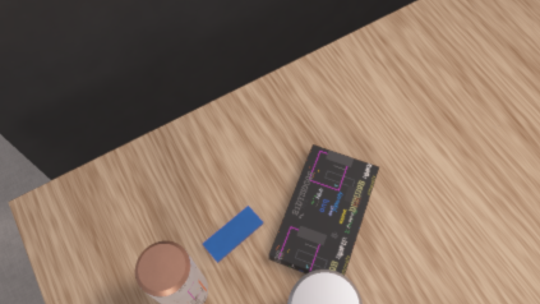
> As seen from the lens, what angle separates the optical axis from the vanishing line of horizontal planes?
65°
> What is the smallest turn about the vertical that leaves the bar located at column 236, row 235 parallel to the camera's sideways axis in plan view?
41°
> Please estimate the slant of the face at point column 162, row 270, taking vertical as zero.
90°
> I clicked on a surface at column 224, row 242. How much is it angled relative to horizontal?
0°
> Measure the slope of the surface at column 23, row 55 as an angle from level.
90°
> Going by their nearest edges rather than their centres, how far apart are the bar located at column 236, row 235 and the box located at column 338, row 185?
1 inch
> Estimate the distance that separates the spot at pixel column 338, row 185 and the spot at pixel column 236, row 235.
6 inches
